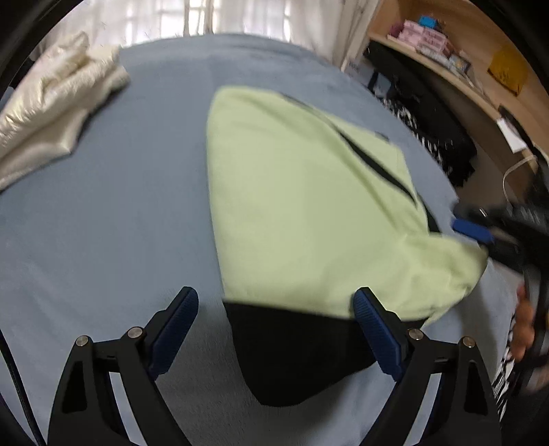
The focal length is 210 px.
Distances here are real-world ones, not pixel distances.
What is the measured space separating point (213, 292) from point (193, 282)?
18mm

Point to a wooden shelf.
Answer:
[443,69]

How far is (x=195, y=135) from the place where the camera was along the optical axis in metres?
0.243

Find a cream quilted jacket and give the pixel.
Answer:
(58,103)

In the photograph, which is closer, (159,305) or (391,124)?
(159,305)

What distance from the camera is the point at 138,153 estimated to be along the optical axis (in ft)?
0.689

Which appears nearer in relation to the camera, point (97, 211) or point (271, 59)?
point (97, 211)

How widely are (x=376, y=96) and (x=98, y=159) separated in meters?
1.087

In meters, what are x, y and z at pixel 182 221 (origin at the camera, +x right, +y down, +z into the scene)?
(-0.083, -0.011, 0.181)

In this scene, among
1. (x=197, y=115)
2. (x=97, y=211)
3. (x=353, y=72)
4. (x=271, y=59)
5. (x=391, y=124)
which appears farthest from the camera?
(x=353, y=72)

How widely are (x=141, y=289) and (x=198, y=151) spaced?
0.169 m

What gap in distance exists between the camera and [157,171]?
0.665 ft

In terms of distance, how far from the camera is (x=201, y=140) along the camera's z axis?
0.240 m

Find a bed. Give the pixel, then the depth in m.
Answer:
(113, 192), 0.176 m

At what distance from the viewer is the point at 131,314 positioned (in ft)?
0.432

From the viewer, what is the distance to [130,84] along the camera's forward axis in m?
0.346

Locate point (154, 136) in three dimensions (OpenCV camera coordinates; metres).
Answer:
(-0.160, -0.130, 0.229)

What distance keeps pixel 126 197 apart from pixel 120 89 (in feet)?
1.375

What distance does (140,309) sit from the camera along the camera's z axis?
135 millimetres

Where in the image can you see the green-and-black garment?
(302, 206)

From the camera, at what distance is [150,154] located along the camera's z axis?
8.38 inches
